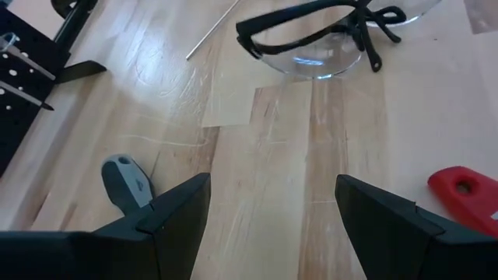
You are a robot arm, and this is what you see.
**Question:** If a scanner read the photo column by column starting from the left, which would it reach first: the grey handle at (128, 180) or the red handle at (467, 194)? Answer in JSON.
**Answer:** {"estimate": "the grey handle"}

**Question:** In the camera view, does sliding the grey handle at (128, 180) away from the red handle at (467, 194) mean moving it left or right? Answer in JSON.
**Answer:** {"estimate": "left"}

